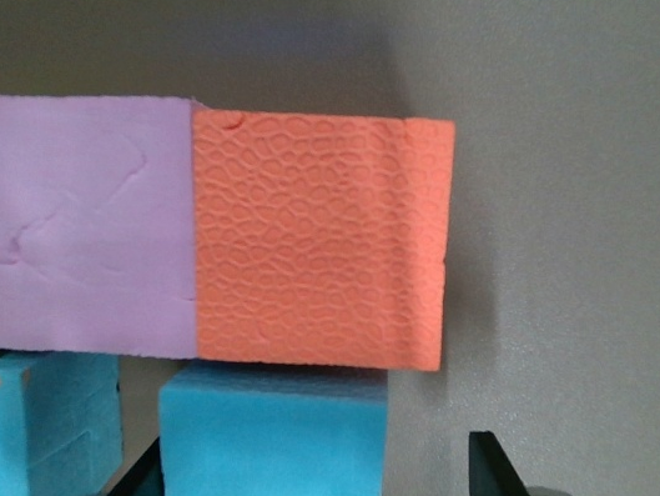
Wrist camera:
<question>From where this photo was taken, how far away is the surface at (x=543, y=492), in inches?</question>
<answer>6.6</answer>
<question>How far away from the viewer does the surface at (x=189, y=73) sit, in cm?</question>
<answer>17.3</answer>
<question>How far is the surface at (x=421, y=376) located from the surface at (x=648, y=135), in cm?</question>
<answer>11.5</answer>
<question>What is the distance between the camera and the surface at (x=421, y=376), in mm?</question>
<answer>176</answer>
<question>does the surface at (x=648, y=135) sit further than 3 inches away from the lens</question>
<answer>Yes.</answer>
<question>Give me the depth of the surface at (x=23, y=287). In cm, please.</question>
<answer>12.4</answer>
